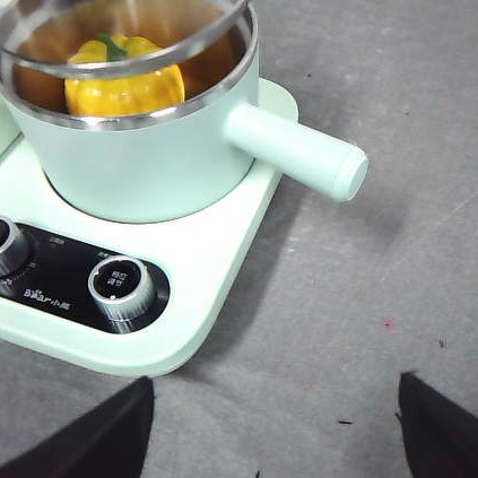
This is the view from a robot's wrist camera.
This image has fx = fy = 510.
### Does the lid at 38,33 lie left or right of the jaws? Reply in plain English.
Relative to the end effector, the lid at 38,33 falls on the left.

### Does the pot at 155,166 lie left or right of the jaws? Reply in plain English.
Relative to the end effector, the pot at 155,166 falls on the left.

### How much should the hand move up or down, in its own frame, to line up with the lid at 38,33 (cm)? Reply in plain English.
For the arm to point straight at the lid at 38,33, its up/down shift in the gripper's frame is 9.5 cm up.

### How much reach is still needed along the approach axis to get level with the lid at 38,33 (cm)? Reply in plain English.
Counting only the direction the gripper points, the lid at 38,33 is ahead of the jaw tips by 26.1 cm.

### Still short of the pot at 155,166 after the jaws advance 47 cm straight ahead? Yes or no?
no

